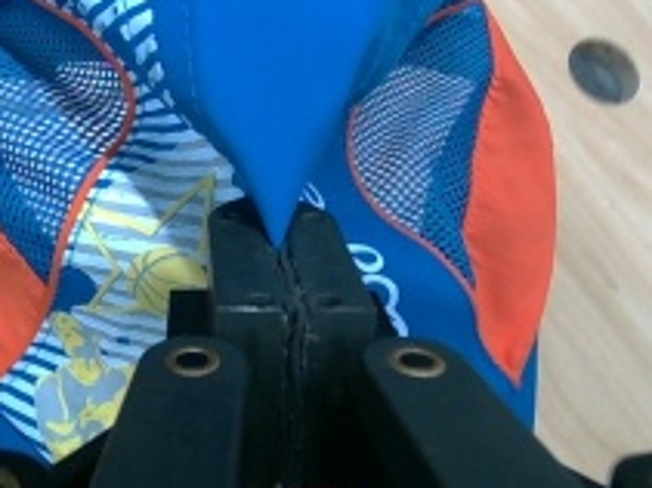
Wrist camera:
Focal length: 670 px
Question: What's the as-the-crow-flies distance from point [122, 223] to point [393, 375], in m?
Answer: 0.070 metres.

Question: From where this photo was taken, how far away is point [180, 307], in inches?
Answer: 3.7 inches.

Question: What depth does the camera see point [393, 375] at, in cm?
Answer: 7.4 centimetres.

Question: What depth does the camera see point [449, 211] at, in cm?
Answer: 15.7 centimetres.

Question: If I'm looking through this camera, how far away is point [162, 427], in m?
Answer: 0.062 metres.

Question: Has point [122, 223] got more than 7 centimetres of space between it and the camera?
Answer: Yes.

